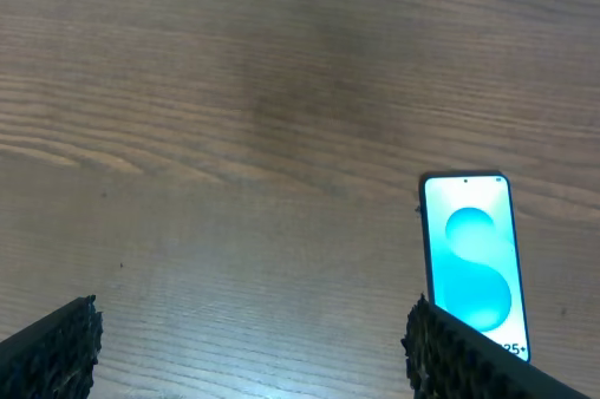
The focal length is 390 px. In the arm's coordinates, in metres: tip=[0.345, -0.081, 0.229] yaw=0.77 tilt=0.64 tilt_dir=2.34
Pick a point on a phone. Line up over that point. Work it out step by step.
Phone: pixel (467, 202)
Spot straight below the gripper: (253, 277)
Error right in the image ≈ 0.182 m
Error up in the image ≈ 0.064 m
Image right, in the arm's axes = (cos(yaw), sin(yaw)) = (cos(0.77), sin(0.77)) = (0.718, 0.696)
Image up, in the arm's axes = (-sin(yaw), cos(yaw)) = (-0.696, 0.718)
Move = error right · image right + error up · image up = 0.182 · (0.718, 0.696) + 0.064 · (-0.696, 0.718) = (0.086, 0.173) m
Goal = tip + move = (0.345, -0.081) + (0.086, 0.173) = (0.431, 0.092) m
Distance to move = √(0.086² + 0.173²) = 0.193 m
Already lined up (within 0.02 m)? 0.193 ≥ 0.02, so no
